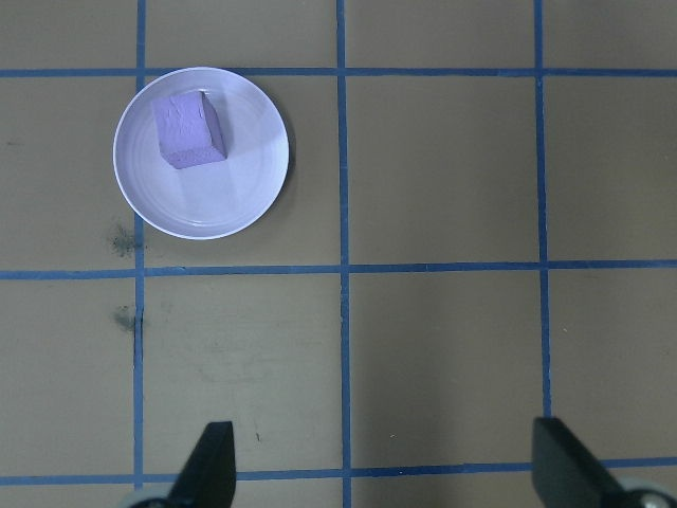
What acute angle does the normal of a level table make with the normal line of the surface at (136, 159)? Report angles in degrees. 27
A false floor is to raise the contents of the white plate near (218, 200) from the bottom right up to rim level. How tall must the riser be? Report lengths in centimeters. 2
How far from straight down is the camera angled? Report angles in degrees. 3
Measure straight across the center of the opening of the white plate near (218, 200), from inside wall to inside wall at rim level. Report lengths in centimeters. 18
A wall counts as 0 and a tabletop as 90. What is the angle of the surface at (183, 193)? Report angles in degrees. 88
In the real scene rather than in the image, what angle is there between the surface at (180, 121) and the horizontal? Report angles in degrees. 2
